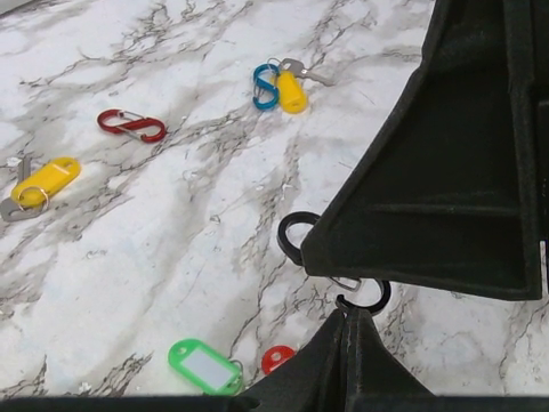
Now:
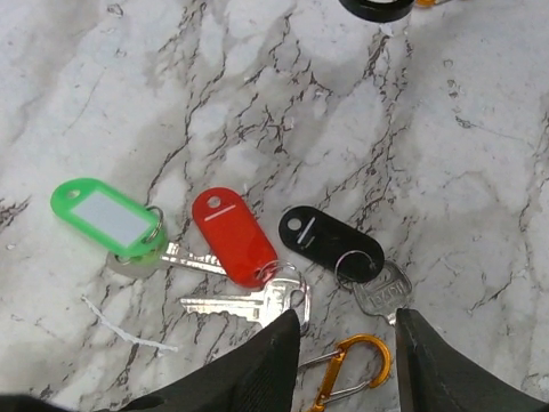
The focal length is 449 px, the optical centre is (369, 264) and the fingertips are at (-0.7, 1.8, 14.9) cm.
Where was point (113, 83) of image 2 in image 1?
[211, 270]
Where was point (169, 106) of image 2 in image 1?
[247, 286]
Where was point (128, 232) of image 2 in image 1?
[218, 379]
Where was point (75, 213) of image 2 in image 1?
[183, 365]
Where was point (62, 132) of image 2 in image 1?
[176, 306]
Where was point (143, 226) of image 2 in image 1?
[228, 375]
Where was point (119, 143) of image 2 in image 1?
[213, 313]
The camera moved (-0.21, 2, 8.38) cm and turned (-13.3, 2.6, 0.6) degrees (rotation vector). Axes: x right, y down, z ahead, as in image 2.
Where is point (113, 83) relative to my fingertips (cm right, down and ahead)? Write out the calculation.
Same point in image 1: (211, 270)
Lens distortion: small
Corrected for the turn = (211, 270) rotated by (13.3, -2.6, -0.6) degrees = (183, 165)
Parallax in y = 165 − 83 = 82 px
Pixels from centre = 165 − 264 = -99 px
Depth = (focal length × move down − pixels from centre × move ahead) ÷ parallax = (449 × 2 − (-99) × 8.38) ÷ 82 = (898 − (-829.62)) ÷ 82 = 1727.62 ÷ 82 = 21.1 cm
Right of the camera ≈ -12.2 cm
Down from the camera ≈ -8.6 cm
From the fingertips = (right, down, depth) − fingertips = (-12.2, -8.6, 21.1) − (-0.7, 1.8, 14.9) = (-11.5, -10.4, 6.2) cm
Between the fingers? no
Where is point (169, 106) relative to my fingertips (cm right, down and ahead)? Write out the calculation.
Same point in image 1: (247, 286)
Lens distortion: small
Corrected for the turn = (247, 286) rotated by (13.3, -2.6, -0.6) degrees = (222, 182)
Parallax in y = 182 − 106 = 76 px
Pixels from centre = 182 − 264 = -82 px
Depth = (focal length × move down − pixels from centre × move ahead) ÷ parallax = (449 × 2 − (-82) × 8.38) ÷ 76 = (898 − (-687.16)) ÷ 76 = 1585.16 ÷ 76 = 20.9 cm
Right of the camera ≈ -9.4 cm
Down from the camera ≈ -7.4 cm
From the fingertips = (right, down, depth) − fingertips = (-9.4, -7.4, 20.9) − (-0.7, 1.8, 14.9) = (-8.7, -9.2, 6.0) cm
Between the fingers? no
